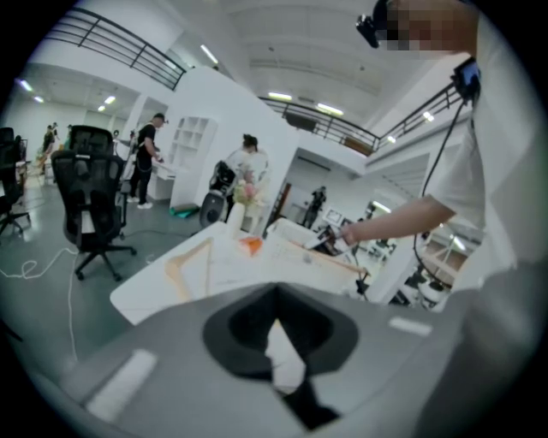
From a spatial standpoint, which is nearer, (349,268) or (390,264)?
(349,268)

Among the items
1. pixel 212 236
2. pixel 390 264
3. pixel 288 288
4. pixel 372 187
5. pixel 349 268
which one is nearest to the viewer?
pixel 288 288

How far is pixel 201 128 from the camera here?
6.591ft

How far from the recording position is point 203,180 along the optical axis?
2.420 metres

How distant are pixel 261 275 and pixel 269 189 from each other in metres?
1.885

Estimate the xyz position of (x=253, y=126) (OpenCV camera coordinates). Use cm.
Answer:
(-40.5, -170.6, 202.0)

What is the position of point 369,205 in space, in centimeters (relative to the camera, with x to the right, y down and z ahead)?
(341.9, -51.0, 405.8)

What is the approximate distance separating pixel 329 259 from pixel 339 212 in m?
0.173

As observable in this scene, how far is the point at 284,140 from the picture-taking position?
6.576 ft

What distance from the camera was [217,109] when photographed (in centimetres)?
205.3

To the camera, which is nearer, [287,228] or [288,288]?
[288,288]

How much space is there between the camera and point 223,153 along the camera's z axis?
2.222 meters

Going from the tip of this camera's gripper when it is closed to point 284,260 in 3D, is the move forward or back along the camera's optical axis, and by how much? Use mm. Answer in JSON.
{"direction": "forward", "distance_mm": 323}

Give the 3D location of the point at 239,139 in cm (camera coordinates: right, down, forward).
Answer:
(-66.8, -150.4, 211.5)

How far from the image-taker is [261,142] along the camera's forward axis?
2.064 m

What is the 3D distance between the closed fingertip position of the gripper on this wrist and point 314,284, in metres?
0.385

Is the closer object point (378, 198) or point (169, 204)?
point (169, 204)

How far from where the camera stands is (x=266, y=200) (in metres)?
2.245

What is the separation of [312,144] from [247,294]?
3782 millimetres

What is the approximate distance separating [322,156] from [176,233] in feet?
11.919

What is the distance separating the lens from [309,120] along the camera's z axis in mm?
3183

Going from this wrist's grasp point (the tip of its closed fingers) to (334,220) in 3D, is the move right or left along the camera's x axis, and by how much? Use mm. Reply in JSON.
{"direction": "right", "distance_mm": 196}

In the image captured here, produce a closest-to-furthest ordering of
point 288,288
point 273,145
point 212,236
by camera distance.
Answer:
point 288,288 → point 212,236 → point 273,145

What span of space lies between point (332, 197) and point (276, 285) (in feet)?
15.041

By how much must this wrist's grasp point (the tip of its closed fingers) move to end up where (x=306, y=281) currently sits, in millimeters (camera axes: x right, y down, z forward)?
(102, 171, 320)

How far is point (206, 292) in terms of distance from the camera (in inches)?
13.43

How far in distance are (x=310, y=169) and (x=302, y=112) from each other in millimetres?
1844
